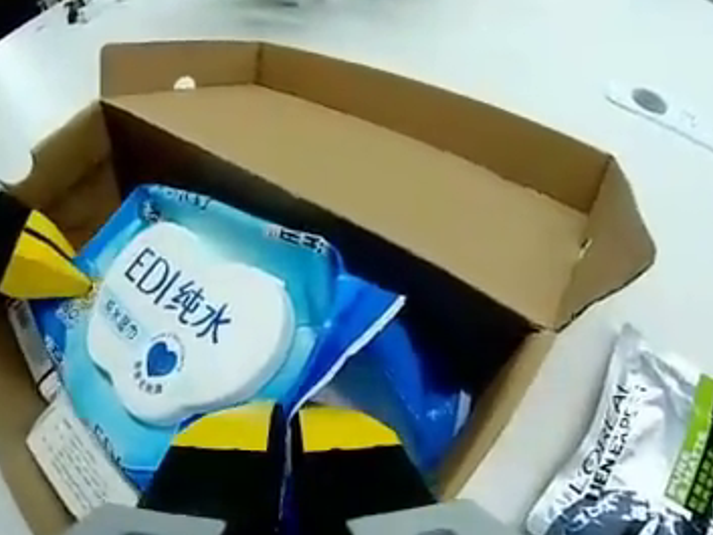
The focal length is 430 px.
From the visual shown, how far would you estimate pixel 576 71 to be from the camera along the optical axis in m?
0.351

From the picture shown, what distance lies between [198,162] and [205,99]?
107 mm

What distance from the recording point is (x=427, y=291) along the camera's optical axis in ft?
0.473

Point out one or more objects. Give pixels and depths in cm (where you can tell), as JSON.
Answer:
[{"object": "silver pouch", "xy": [667, 477]}, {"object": "open box", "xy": [526, 215], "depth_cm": 20.6}]

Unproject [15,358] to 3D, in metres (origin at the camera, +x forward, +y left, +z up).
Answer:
(0.178, 0.186, -0.059)

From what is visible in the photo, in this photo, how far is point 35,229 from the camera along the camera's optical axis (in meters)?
0.168

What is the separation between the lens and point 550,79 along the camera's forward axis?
1.131 feet

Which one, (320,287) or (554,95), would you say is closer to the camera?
(320,287)

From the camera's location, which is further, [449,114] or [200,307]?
[449,114]

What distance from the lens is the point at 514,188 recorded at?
9.63 inches

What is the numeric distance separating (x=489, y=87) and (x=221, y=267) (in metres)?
0.298

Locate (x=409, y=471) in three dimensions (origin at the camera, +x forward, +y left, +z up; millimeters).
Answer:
(83, -12, -43)

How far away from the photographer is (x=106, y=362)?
14.8 cm

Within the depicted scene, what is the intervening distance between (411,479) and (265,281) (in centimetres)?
8.7

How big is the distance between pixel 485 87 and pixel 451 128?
11.3 centimetres

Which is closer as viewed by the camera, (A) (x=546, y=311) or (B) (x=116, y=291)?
(A) (x=546, y=311)

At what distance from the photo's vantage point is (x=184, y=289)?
15.4 centimetres

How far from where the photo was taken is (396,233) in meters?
0.147
